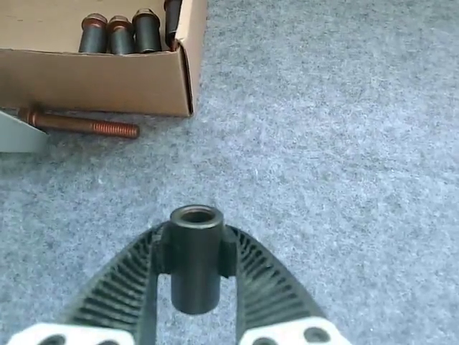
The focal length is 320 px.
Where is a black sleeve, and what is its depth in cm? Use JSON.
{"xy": [194, 276], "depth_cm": 11.4}
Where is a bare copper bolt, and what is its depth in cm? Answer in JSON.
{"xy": [79, 124], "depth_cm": 20.9}
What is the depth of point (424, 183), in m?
0.200
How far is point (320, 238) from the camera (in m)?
0.189
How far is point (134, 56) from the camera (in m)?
0.164
